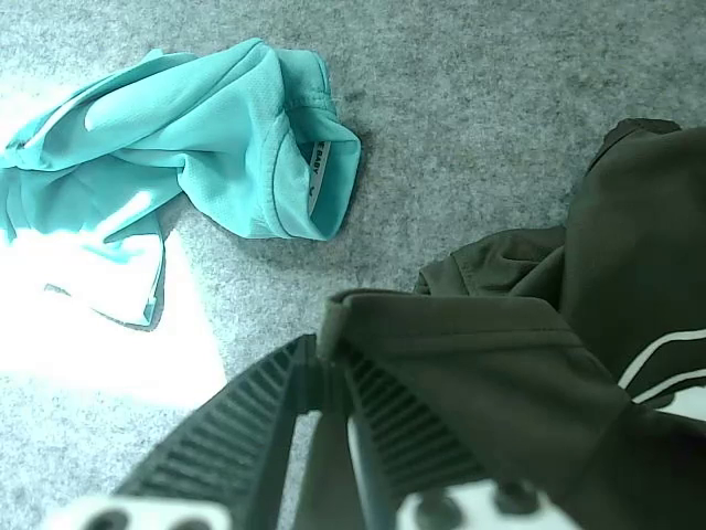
Comparing how far the surface at (619,171) and the surface at (191,31) are from the camera, the nearer is the surface at (619,171).
Of the surface at (17,447) and the surface at (254,53), the shallower in depth is the surface at (254,53).
Seen from the camera, the surface at (100,222) lies at a depth of 27.2 cm.
The estimated depth of the surface at (129,205) from the camera is 27.6 cm.
The surface at (591,84) has a depth from the camera of 25.9 cm.
distance from the surface at (254,53) to the surface at (591,84) is roughly 17.2 cm
The segment joining the surface at (619,171) and the surface at (17,447) has a length of 33.8 cm.
Measured point to point, the surface at (129,205) and the surface at (100,222) are 1.7 cm apart.
